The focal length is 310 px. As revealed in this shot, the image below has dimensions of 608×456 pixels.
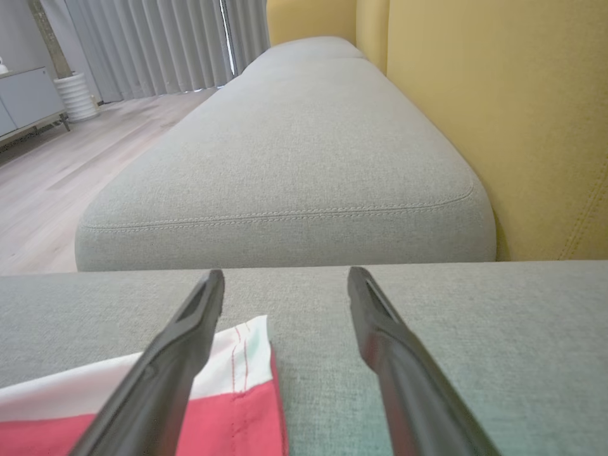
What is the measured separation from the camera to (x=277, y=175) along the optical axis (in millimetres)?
394

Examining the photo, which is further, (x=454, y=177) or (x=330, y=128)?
(x=330, y=128)

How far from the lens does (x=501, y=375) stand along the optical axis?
13.2 cm

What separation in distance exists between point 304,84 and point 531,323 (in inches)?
29.39

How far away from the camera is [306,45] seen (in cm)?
176.4

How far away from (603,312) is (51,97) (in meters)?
3.21

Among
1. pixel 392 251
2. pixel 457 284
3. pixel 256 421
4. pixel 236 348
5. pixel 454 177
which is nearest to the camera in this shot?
pixel 256 421

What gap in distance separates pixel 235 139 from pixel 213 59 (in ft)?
10.55

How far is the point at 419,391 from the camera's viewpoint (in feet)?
0.21

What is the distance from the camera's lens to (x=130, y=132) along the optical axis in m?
2.18

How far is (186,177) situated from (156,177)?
0.05 meters

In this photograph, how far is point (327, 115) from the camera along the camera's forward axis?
1.796ft

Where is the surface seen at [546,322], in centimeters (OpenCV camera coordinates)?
(12.1, 4.8, 15.8)

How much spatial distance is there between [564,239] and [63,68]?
3647 mm

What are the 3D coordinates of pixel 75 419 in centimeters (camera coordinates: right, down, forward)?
(-9.9, 8.3, 12.0)

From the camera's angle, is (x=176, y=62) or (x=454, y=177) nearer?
(x=454, y=177)

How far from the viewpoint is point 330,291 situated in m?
0.20

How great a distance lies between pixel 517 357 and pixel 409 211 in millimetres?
223

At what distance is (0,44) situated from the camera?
7.274 feet

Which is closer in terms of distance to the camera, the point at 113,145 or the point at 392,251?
the point at 392,251

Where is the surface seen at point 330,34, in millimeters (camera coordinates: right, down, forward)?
(178, -1312, 2226)

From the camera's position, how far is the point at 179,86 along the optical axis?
3.32m

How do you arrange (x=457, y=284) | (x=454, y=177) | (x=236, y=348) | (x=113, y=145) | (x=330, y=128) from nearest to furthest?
(x=236, y=348) < (x=457, y=284) < (x=454, y=177) < (x=330, y=128) < (x=113, y=145)
